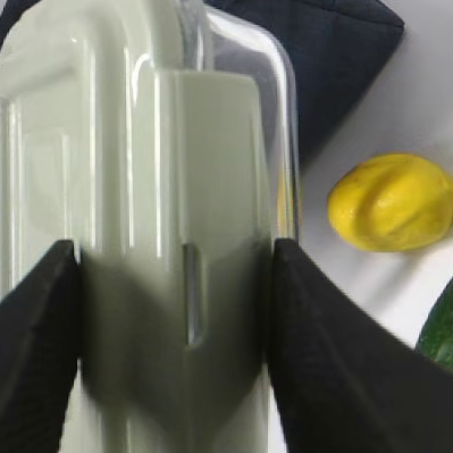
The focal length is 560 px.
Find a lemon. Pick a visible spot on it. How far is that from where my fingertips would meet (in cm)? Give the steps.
Where the fingertips would meet: pixel (173, 276), depth ≈ 12.1 cm
Lemon: pixel (394, 203), depth ≈ 29.7 cm
Forward = object depth − fingertip depth = 29.7 − 12.1 = 17.6 cm
Right of the fingertips ≈ 11.6 cm
Down from the fingertips ≈ -0.2 cm
Distance = √(forward² + right² + down²) = √(17.6² + 11.6² + (-0.2)²) = 21.1 cm
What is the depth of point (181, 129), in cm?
9.4
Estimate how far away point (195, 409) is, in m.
0.094
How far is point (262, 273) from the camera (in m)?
0.106
